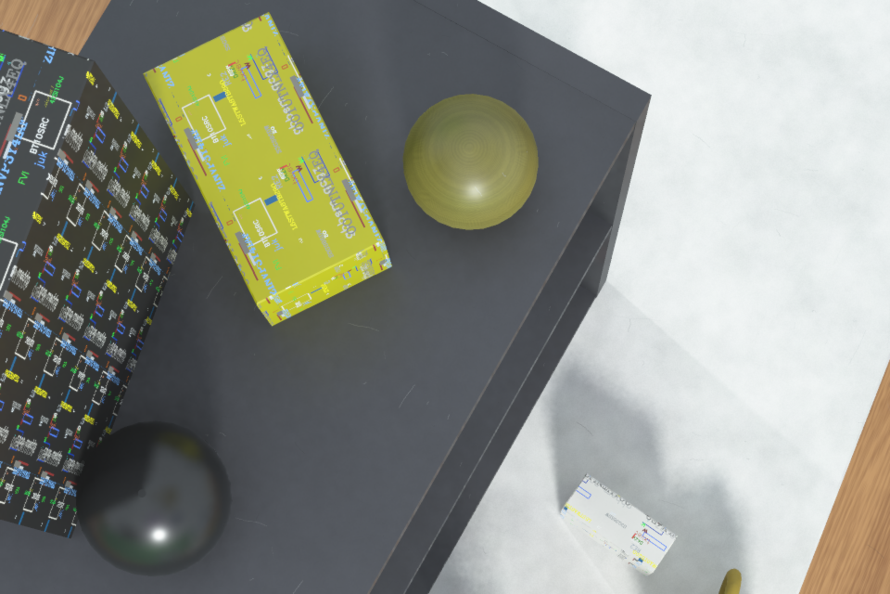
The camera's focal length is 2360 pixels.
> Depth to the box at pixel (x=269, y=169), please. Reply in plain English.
Around 1.11 metres.
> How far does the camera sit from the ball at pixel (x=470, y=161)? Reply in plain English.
About 1.12 metres from the camera.
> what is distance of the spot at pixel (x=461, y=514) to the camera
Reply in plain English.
1.73 metres or so.
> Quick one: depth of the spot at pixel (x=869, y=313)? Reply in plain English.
1.76 metres, roughly.
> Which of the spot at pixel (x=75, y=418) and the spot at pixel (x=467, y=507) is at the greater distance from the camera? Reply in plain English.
It's the spot at pixel (x=467, y=507).
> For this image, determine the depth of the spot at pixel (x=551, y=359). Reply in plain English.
1.74 metres.
